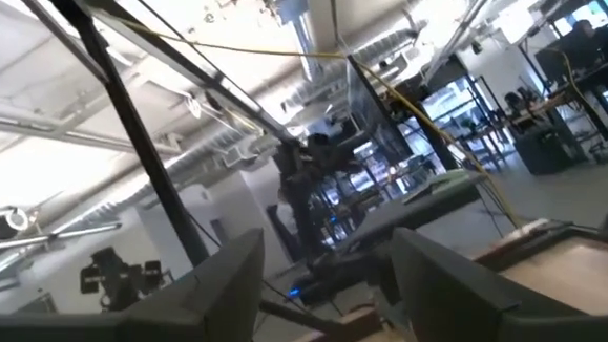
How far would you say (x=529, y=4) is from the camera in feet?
15.197

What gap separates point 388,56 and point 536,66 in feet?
6.465

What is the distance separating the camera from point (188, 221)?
0.797 meters

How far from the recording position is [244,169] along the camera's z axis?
567.7 centimetres

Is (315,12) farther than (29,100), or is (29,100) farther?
(315,12)

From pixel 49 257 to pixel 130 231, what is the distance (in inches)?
38.28

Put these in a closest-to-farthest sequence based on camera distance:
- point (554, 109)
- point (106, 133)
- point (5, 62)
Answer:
point (5, 62)
point (106, 133)
point (554, 109)

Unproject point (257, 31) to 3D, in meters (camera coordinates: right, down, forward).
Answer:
(-0.495, -1.485, 3.653)

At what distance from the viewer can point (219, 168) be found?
18.289 feet

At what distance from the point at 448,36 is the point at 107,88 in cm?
506.0

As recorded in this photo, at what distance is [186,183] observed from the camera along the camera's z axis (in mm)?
5490

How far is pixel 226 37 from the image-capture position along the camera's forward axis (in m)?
3.452

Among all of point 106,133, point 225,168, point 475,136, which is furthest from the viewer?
point 225,168

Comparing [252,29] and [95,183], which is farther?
[95,183]

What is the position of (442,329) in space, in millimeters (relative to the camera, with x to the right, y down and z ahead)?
(32, 36, 76)

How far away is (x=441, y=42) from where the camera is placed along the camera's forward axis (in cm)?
490.4

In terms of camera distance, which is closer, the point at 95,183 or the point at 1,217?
the point at 1,217

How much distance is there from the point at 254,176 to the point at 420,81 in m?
3.038

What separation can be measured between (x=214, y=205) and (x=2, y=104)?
10.247 ft

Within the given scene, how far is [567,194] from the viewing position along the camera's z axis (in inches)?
137.51

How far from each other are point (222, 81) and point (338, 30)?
7.525 feet

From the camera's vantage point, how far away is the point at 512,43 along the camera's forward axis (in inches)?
186.11

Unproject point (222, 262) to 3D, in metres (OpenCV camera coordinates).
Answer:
(-0.019, 0.021, 0.078)
